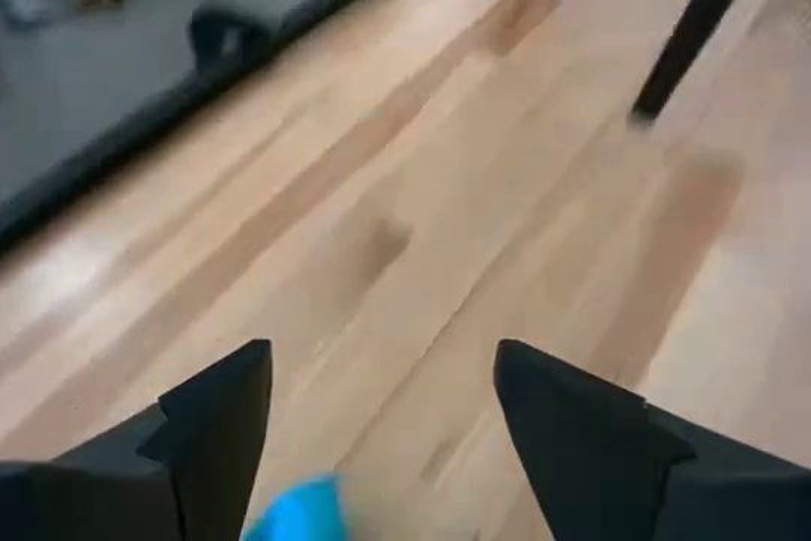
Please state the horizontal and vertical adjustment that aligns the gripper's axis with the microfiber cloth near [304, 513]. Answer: left by 2.5 centimeters, down by 10.2 centimeters
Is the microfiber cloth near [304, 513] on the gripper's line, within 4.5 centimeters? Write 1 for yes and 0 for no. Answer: 0
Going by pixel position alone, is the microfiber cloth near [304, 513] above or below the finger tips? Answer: below
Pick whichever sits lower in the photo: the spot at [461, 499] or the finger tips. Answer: the spot at [461, 499]
